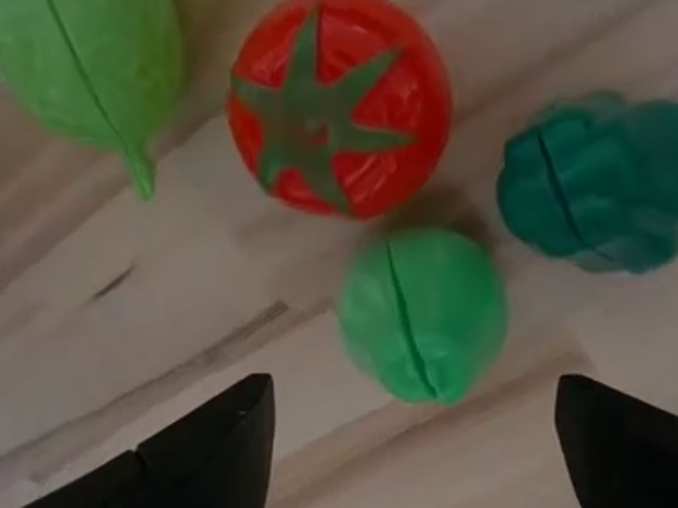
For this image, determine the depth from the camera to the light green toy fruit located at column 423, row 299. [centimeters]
Somewhere near 14.6 centimeters.

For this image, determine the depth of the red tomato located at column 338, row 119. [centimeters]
Somewhere near 12.8 centimeters.

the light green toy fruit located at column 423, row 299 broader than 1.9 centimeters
yes

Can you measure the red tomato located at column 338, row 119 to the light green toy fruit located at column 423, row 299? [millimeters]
47 millimeters or so.

